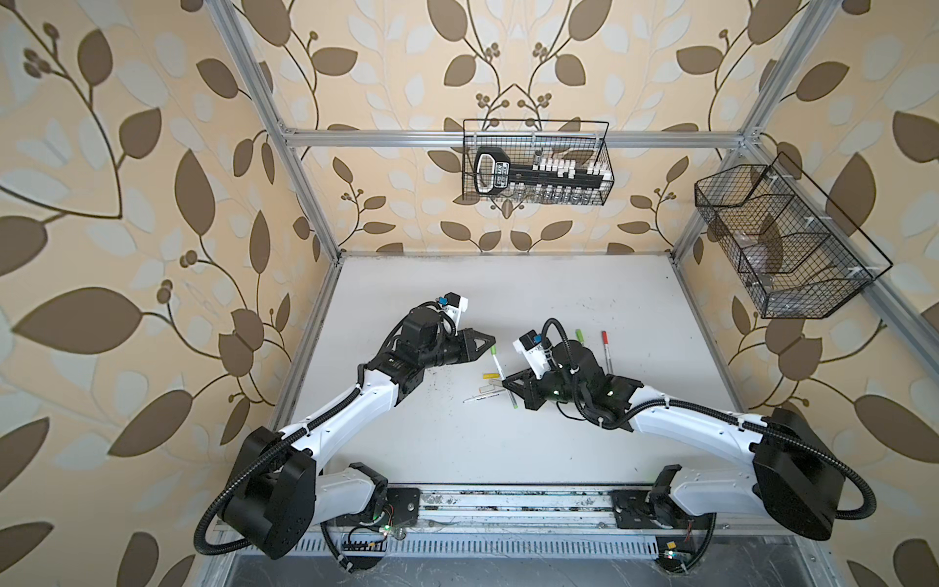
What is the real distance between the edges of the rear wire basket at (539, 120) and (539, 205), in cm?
23.2
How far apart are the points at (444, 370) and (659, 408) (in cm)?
56.4
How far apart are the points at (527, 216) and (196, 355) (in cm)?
91.3
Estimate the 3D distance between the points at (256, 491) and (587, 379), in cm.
50.1
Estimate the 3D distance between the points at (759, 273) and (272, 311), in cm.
114.4
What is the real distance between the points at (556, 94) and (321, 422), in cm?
85.9
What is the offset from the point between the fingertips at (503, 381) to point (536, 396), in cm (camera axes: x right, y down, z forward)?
6.0, 0.8, -8.5
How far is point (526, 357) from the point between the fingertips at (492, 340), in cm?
10.6
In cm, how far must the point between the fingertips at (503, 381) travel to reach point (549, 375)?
12.4
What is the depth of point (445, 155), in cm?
99.7
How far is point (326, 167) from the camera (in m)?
1.040
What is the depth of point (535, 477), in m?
0.796
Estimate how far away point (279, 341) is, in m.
0.982
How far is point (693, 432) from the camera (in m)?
0.504
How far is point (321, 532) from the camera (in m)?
0.720
